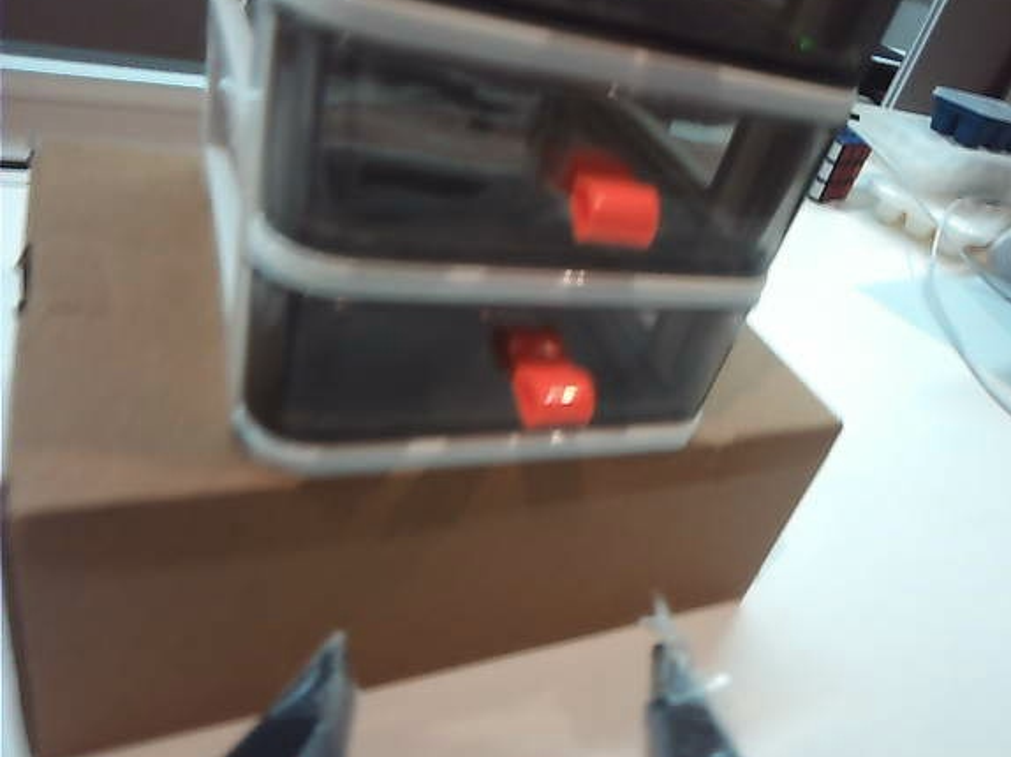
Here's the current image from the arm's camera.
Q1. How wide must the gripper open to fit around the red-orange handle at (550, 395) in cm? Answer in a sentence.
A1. A gripper closing on the red-orange handle at (550, 395) needs an opening of about 2.0 cm.

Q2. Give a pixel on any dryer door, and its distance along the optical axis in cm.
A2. No dryer door in view, so I can't say.

